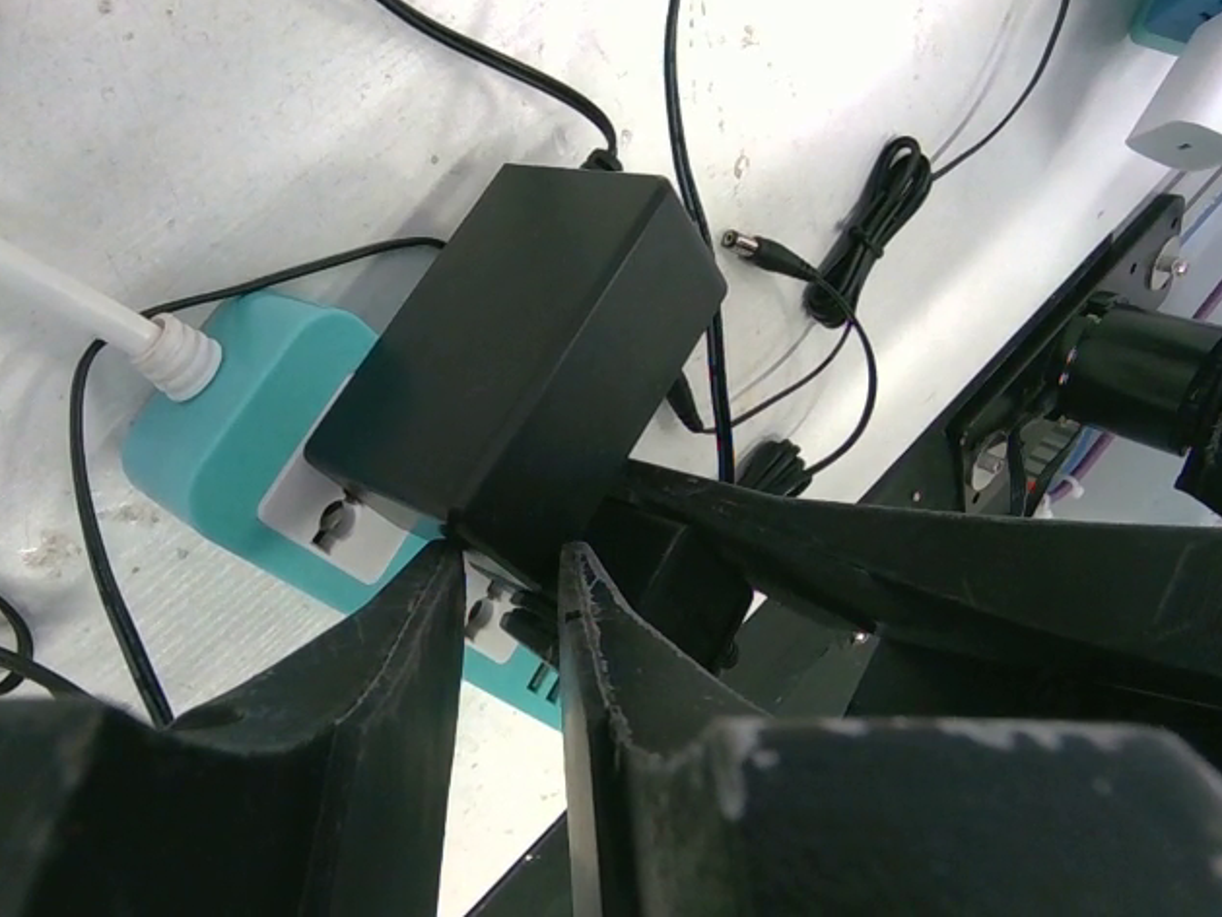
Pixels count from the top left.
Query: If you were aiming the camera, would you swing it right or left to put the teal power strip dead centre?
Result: left
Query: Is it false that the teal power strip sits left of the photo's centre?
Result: no
